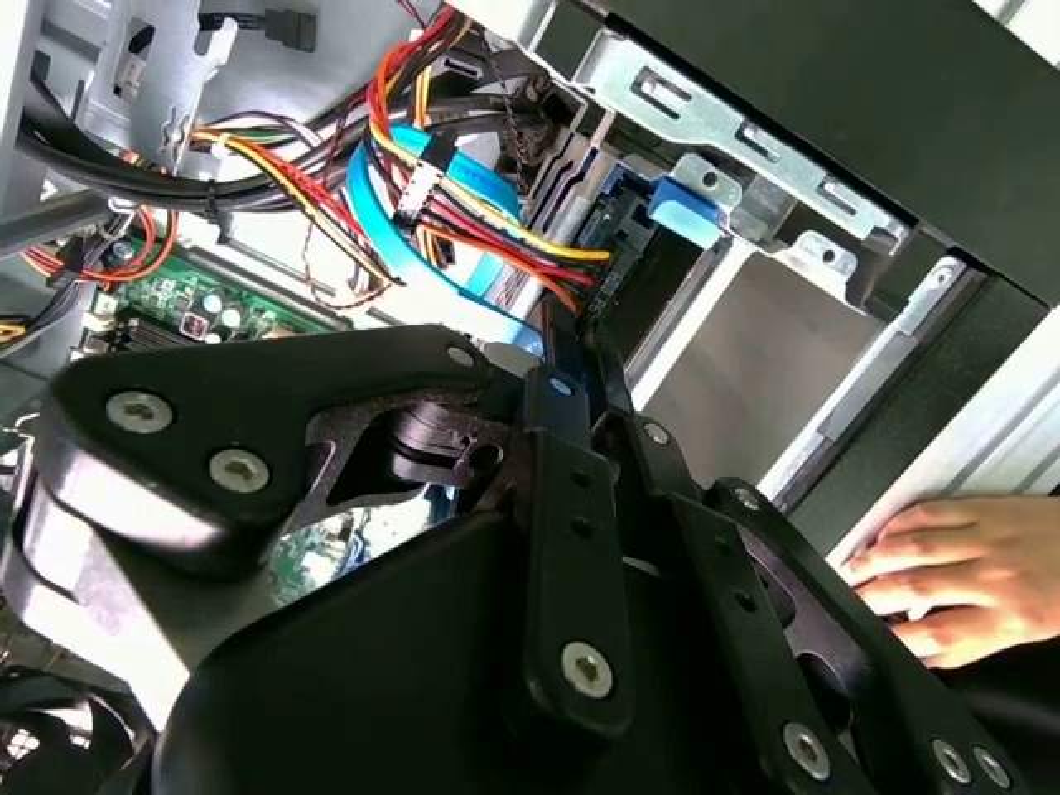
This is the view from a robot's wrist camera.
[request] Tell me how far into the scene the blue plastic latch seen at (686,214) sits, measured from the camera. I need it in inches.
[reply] Somewhere near 5.8 in.
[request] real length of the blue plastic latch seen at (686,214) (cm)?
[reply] Looks like 1.8 cm.
